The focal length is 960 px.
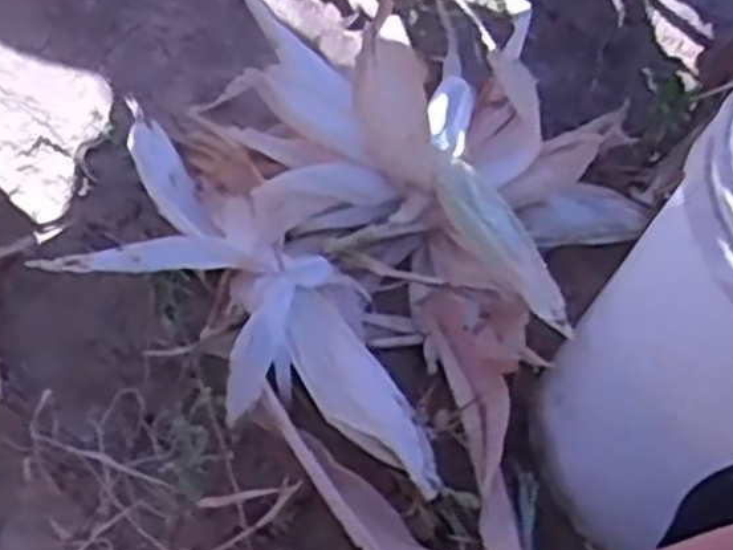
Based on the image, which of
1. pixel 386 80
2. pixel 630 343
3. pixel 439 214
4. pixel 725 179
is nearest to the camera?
pixel 725 179

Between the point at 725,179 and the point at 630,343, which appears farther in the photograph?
the point at 630,343

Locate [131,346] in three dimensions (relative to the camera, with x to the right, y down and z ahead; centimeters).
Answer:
(-23.4, 7.1, 93.2)

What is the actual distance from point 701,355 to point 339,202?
378mm

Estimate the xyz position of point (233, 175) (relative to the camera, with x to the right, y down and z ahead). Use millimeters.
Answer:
(-135, -100, 960)

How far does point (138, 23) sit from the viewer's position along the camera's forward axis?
1.15m

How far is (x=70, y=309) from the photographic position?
3.111 feet

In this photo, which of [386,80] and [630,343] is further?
[386,80]

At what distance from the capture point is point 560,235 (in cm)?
104.4

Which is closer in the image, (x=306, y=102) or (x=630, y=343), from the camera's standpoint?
(x=630, y=343)

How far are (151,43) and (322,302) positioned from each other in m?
0.46

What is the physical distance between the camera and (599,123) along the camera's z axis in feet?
3.48

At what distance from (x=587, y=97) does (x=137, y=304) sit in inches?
25.85

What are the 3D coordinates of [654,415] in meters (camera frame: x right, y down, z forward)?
(0.210, 0.104, 0.738)

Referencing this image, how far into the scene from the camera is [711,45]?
1355 mm

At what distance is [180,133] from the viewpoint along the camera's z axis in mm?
997

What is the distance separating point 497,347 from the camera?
0.94m

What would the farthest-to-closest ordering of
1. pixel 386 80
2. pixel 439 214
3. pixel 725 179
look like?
pixel 439 214 → pixel 386 80 → pixel 725 179

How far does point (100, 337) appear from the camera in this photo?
0.94 meters

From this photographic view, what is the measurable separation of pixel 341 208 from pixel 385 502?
0.29 meters

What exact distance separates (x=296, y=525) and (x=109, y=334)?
0.887 ft

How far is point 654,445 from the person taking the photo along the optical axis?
745 millimetres

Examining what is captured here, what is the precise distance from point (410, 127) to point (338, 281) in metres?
0.15
